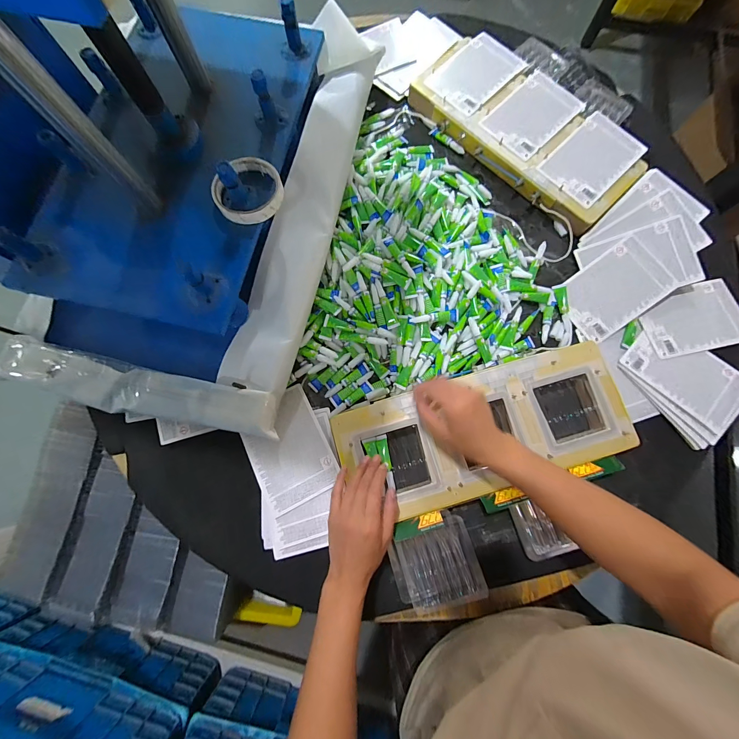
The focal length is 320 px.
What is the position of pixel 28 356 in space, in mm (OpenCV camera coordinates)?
(-478, -19, 444)

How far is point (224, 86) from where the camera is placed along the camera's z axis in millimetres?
456

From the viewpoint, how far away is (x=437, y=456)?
18.09 inches

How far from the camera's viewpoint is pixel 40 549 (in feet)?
1.91

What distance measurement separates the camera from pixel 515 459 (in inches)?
14.86

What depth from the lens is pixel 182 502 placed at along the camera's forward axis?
1.604ft

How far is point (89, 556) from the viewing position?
58.6 cm

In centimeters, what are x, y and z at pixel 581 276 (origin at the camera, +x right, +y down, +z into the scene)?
(35.6, -15.6, 53.3)

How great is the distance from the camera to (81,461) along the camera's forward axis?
0.61 m

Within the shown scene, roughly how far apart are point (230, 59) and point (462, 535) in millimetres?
764

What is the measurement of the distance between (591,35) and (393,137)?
78.39 inches

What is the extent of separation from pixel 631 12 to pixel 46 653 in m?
3.13

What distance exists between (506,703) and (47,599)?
30.09 inches

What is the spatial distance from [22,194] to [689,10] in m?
2.79

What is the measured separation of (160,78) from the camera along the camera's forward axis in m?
0.47

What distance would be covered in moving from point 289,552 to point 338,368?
0.27 meters

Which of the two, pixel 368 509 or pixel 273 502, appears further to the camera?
pixel 273 502

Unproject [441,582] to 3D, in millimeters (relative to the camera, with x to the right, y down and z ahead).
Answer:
(100, 297, 442)

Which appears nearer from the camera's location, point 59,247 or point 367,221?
point 59,247

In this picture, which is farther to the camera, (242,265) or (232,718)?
(232,718)

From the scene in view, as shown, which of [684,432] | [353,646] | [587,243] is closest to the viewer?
[353,646]

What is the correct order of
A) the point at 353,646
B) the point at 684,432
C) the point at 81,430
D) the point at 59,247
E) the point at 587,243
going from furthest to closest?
the point at 81,430, the point at 587,243, the point at 684,432, the point at 59,247, the point at 353,646

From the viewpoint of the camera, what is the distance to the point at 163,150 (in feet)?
1.36
